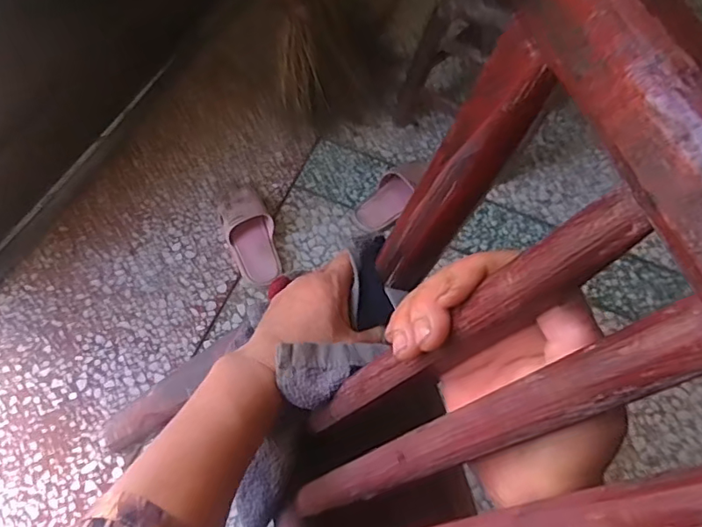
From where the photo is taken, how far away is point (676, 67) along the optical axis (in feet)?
0.528

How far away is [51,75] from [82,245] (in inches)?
13.53

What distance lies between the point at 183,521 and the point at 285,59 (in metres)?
0.931

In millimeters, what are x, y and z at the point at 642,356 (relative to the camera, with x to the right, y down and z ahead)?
(87, 28, 176)

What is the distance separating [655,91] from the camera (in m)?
0.163

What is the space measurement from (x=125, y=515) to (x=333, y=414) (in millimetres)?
138

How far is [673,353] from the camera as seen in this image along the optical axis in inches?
6.68

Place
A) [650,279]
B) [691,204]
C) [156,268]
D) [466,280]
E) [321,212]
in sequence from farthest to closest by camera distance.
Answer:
[650,279]
[321,212]
[156,268]
[466,280]
[691,204]

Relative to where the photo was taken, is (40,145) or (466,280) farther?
(40,145)

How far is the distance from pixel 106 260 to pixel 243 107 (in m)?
0.460

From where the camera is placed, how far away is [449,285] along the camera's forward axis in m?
0.241

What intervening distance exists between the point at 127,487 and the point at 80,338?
0.599 metres

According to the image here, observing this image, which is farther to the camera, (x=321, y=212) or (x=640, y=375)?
(x=321, y=212)

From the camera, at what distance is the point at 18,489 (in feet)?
2.173

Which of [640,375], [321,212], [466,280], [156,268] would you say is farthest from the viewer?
[321,212]

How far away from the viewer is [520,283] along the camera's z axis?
0.217 m

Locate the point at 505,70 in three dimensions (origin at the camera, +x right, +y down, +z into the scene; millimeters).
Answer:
(64, -83, 237)

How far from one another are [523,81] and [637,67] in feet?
0.216

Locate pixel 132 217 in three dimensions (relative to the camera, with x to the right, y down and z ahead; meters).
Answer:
(-0.402, -0.085, 0.919)

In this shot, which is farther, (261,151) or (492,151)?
(261,151)

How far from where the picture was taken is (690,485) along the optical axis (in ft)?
0.539

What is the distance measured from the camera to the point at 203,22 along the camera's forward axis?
114.8 cm

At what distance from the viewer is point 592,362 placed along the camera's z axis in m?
0.191
